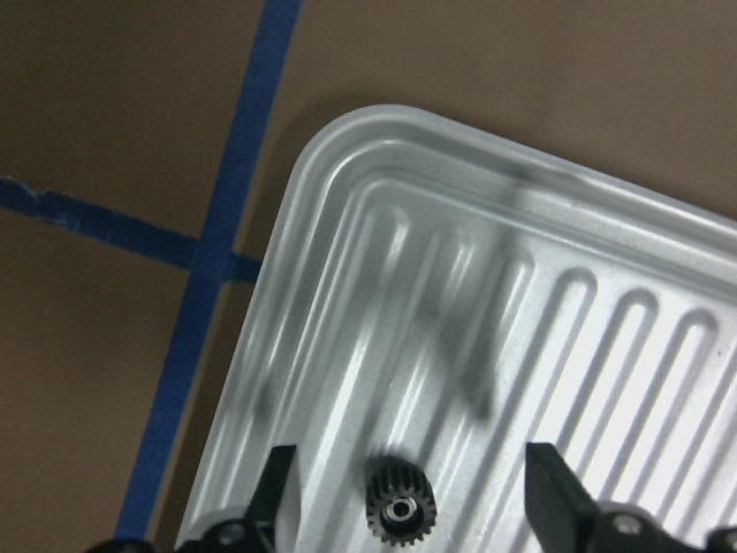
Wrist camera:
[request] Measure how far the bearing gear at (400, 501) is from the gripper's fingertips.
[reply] 0.012 m
